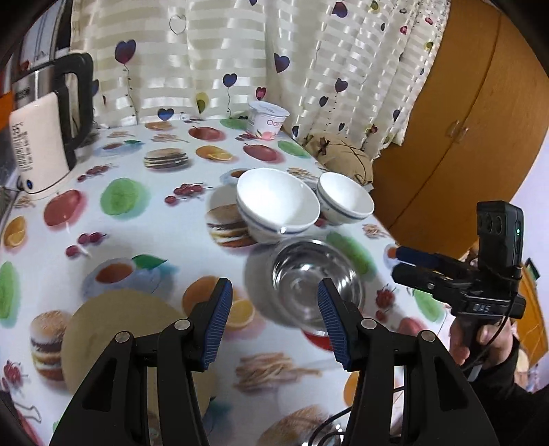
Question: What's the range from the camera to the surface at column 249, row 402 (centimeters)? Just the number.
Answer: 15.7

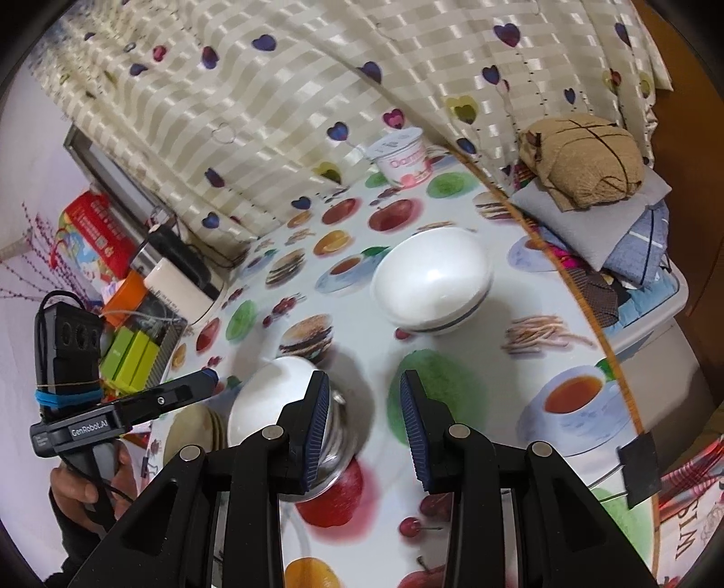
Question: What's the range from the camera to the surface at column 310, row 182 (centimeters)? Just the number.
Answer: 59.7

